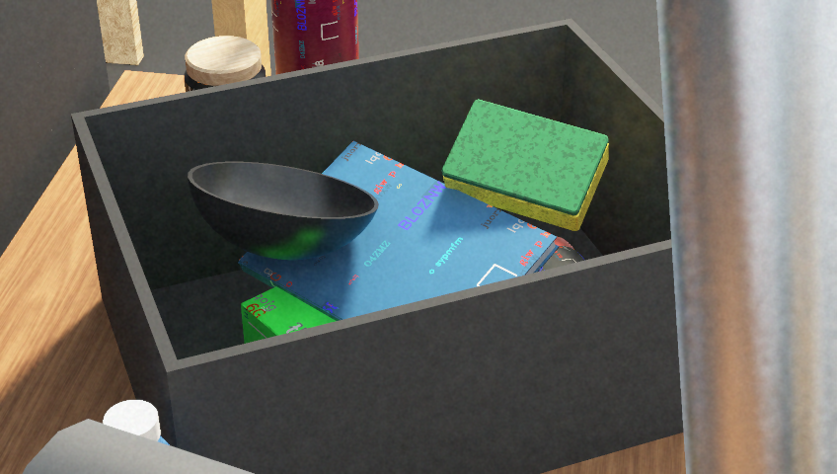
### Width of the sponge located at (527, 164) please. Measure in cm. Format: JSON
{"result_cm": 7.1}

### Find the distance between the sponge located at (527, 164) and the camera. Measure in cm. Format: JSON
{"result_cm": 103.0}

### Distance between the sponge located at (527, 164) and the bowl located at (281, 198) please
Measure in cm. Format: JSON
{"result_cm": 18.4}

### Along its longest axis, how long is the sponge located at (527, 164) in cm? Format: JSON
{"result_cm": 10.6}

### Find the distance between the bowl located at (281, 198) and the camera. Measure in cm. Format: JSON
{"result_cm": 107.0}

